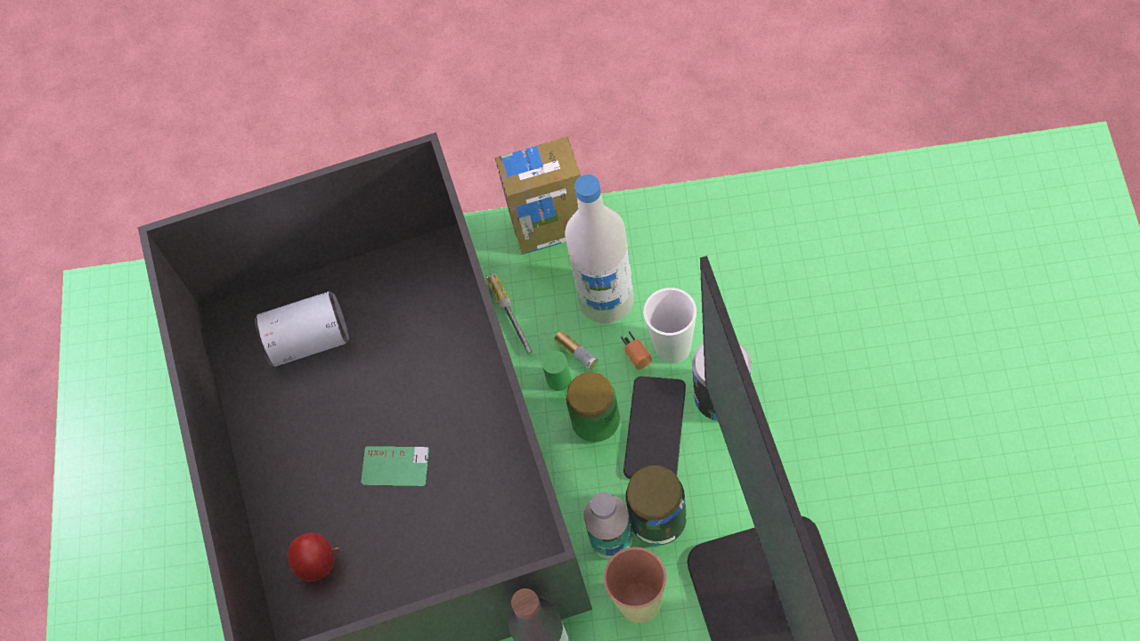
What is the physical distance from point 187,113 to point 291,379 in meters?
1.22

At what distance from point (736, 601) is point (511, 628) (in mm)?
301

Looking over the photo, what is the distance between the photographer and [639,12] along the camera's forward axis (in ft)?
10.16

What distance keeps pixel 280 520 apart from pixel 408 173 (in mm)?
484

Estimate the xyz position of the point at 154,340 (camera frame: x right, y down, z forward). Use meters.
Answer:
(-0.579, 0.028, 2.113)

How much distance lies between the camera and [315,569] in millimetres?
1891

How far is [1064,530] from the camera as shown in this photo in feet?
6.14

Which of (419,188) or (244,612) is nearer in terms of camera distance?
(244,612)

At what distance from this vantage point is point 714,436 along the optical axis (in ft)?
6.47

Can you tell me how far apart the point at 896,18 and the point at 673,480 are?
5.018ft

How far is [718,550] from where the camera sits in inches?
74.55

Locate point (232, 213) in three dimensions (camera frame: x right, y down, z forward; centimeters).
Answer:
(-43.6, -13.8, 195.5)

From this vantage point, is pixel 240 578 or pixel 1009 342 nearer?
pixel 240 578

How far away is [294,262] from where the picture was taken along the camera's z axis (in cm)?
210.1

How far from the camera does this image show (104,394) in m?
2.08

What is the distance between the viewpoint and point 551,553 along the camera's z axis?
1920mm
